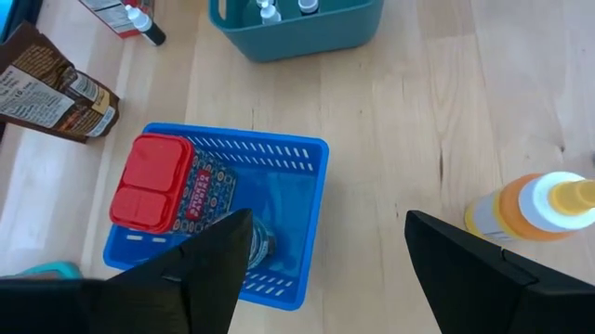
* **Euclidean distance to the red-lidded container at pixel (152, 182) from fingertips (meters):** 0.138
